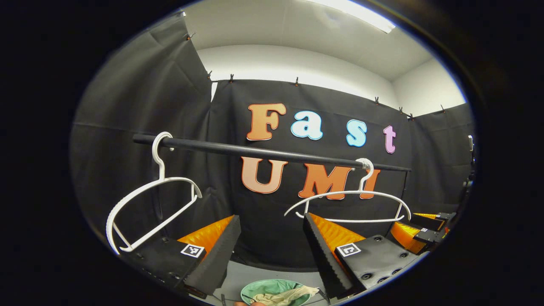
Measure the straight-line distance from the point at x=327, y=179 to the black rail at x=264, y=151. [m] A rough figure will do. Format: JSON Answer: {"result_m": 0.81}
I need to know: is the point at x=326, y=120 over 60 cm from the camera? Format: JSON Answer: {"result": true}
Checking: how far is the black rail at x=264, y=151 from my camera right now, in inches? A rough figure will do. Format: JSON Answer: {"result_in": 9}
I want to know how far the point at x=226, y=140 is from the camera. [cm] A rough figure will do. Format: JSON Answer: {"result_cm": 103}
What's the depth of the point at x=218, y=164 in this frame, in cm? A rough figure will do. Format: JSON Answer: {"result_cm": 97}
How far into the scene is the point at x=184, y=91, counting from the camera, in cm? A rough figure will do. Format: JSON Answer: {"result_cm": 62}
